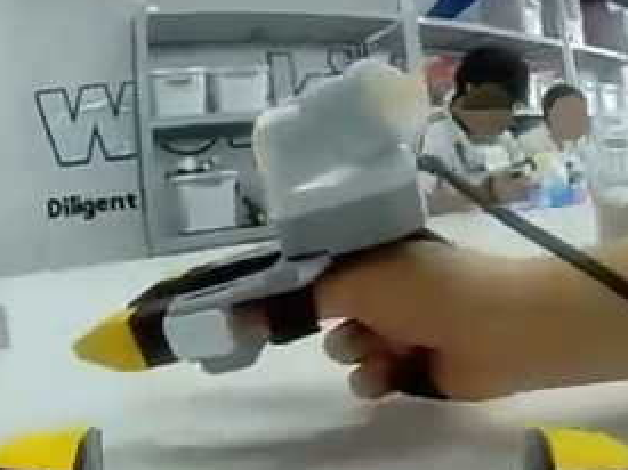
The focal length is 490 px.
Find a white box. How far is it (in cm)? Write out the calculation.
Location: (202, 195)
Opposite edges: (176, 204), (235, 200)
Apparent span = √((235 − 176)² + (204 − 200)²) = 59 px
Actual span ≈ 27.2 cm
Distance = focal length × actual span / apparent span = 490 × 27.2 / 59 = 225.9 cm
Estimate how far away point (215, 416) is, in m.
0.255
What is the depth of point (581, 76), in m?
3.708
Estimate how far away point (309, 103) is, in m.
0.197
